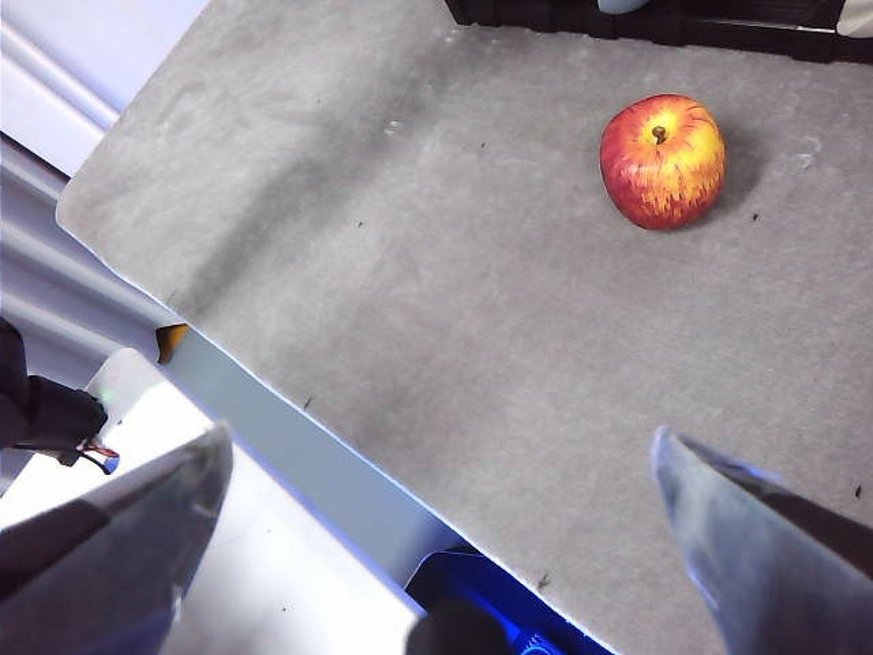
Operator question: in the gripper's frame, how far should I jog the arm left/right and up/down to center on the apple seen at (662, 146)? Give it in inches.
4.8 inches to the right; 1.6 inches up
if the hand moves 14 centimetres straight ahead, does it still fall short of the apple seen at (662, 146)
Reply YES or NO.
YES
